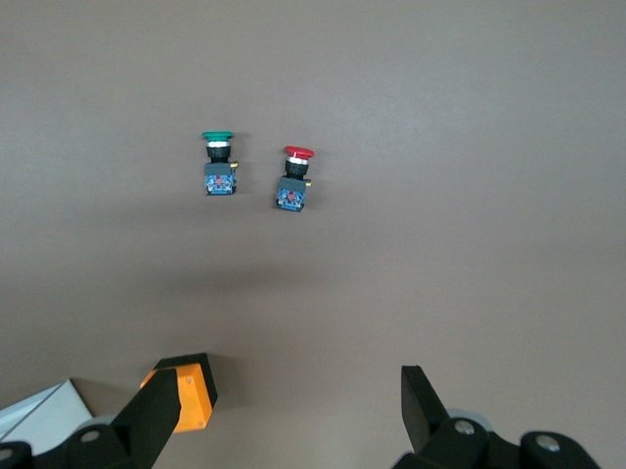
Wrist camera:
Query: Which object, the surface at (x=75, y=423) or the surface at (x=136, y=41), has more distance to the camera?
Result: the surface at (x=75, y=423)
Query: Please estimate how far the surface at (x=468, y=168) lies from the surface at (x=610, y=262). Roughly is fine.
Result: 24 cm
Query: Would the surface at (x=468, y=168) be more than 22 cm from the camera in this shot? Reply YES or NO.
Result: YES
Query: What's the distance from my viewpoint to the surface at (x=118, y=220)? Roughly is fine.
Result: 51 cm
